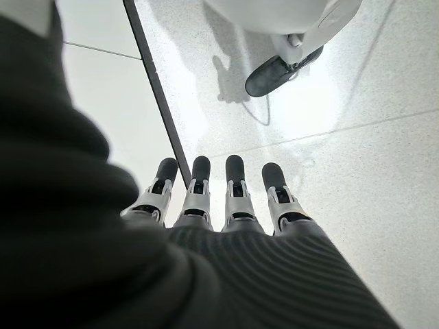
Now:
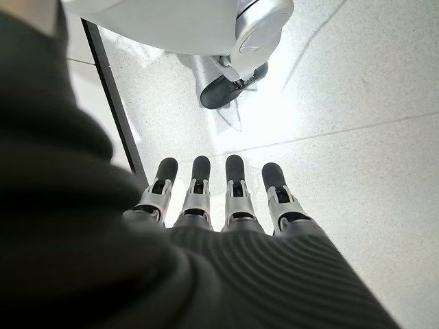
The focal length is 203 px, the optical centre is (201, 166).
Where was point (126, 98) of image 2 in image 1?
[169, 91]
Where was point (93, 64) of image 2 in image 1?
[139, 59]
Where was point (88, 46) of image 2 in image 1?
[134, 41]
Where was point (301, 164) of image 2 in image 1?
[361, 154]
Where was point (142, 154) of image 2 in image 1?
[185, 147]
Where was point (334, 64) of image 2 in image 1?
[403, 37]
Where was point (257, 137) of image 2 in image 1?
[309, 125]
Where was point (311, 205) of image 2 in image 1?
[372, 199]
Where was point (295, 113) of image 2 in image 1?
[356, 96]
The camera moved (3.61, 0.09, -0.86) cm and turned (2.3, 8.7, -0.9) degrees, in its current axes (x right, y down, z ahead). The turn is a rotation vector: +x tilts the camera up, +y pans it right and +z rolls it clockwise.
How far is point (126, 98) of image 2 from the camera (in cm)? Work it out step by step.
In image 1: (169, 91)
Lens distortion: small
Without the rotation = (169, 91) rotated by (-2.3, -8.7, 0.9) degrees = (138, 97)
Shift in x = 138 - 126 = 12 px
Pixels from centre = 138 - 201 = -63 px
Depth = (focal length * move right - pixels from centre * move ahead) / shift = (203 * 3.61 - (-63) * (-0.86)) / 12 = (732.83 - 54.18) / 12 = 678.65 / 12 = 56.6 cm
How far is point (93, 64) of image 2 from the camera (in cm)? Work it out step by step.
In image 1: (139, 59)
Lens distortion: small
Without the rotation = (139, 59) rotated by (-2.3, -8.7, 0.9) degrees = (107, 62)
Shift in x = 107 - 93 = 14 px
Pixels from centre = 107 - 201 = -94 px
Depth = (focal length * move right - pixels from centre * move ahead) / shift = (203 * 3.61 - (-94) * (-0.86)) / 14 = (732.83 - 80.84) / 14 = 651.99 / 14 = 46.6 cm
